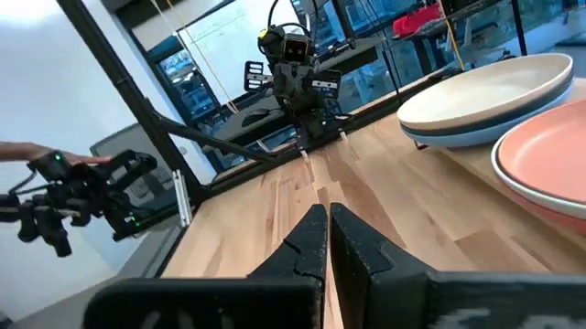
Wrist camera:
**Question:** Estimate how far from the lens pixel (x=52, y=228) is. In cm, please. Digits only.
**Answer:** 68.0

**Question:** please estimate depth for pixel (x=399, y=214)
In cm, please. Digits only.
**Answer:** 38.6

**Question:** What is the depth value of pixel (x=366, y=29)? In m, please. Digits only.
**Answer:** 3.376

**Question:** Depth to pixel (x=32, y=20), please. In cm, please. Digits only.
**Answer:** 240.7

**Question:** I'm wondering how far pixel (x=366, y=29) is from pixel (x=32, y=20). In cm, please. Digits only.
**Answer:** 312.8

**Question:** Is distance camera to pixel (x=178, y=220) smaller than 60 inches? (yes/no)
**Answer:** yes

